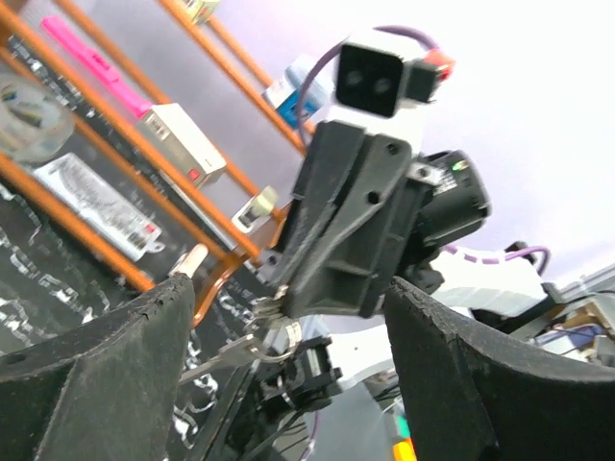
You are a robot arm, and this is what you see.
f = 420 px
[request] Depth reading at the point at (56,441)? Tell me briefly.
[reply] The point at (56,441) appears at a camera distance of 6.4 cm.
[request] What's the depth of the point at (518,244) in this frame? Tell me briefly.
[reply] The range from the camera to the point at (518,244) is 51.7 cm.
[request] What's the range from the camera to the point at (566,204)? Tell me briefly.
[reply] Relative to the camera, the point at (566,204) sits at a depth of 70.9 cm.
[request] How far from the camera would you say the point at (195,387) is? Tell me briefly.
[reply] The point at (195,387) is at a depth of 55.4 cm.
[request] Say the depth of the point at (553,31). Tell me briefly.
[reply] The point at (553,31) has a depth from the camera of 60.2 cm.
